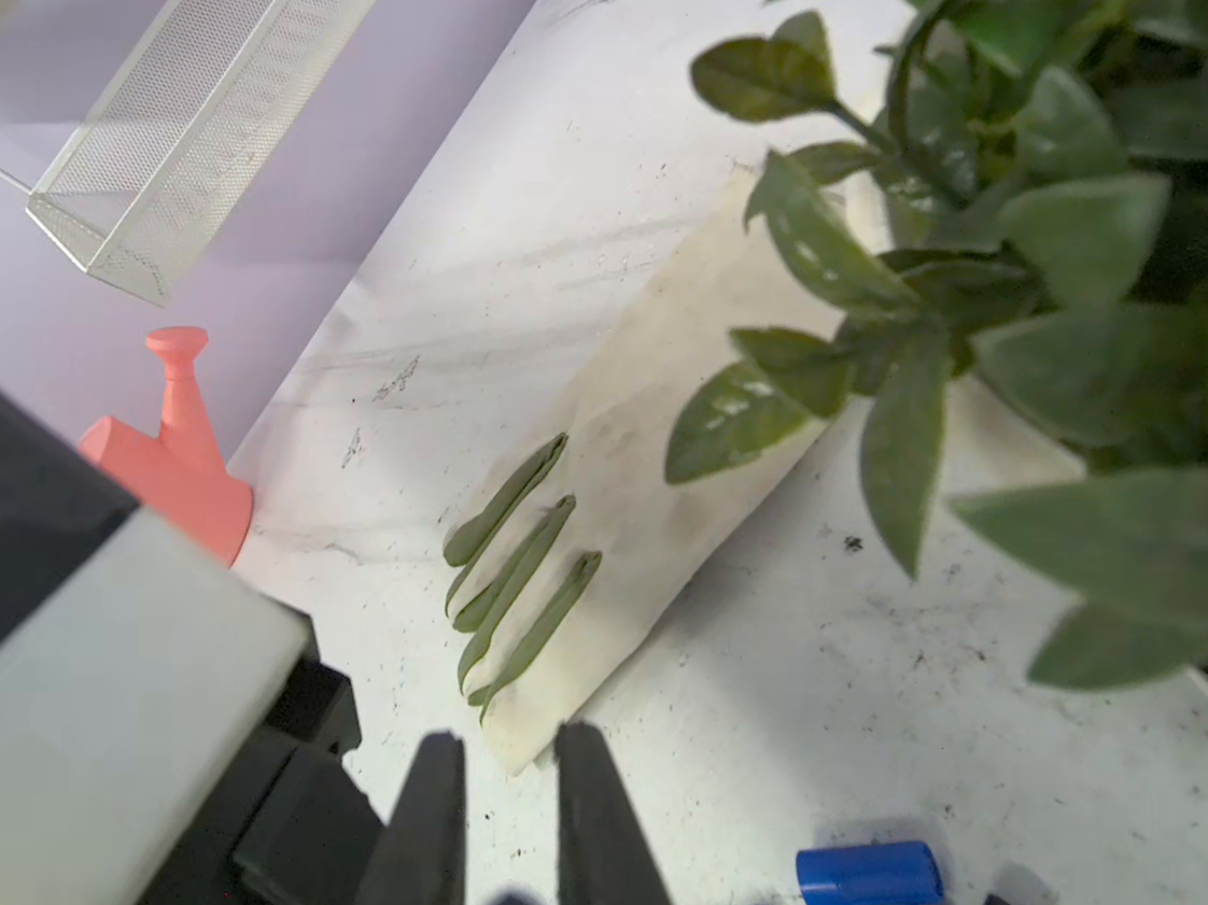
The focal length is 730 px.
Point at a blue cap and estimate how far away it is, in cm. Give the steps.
Position in the image: (879, 872)
Endpoints: (799, 883), (936, 871)
Apparent span = √((936 − 799)² + (883 − 871)²) = 138 px
Real span ≈ 3.4 cm
Depth = focal length × real span / apparent span = 730 × 3.4 / 138 = 18.0 cm
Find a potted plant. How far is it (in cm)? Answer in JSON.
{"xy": [1202, 150], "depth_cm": 8.3}
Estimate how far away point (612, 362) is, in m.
0.357
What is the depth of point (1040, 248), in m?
0.077
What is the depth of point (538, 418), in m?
0.386
